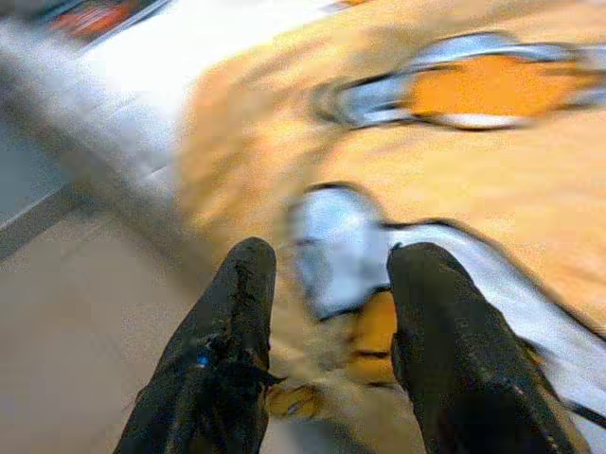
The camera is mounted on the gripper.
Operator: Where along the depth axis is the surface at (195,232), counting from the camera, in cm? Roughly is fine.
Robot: Roughly 40cm
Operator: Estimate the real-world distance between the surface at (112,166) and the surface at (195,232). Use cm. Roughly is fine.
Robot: Roughly 23cm
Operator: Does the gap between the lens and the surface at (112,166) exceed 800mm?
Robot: No
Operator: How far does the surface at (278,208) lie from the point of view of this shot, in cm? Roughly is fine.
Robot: Roughly 31cm
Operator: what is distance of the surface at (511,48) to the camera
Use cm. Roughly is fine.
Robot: Roughly 33cm
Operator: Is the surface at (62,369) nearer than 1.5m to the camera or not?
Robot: Yes
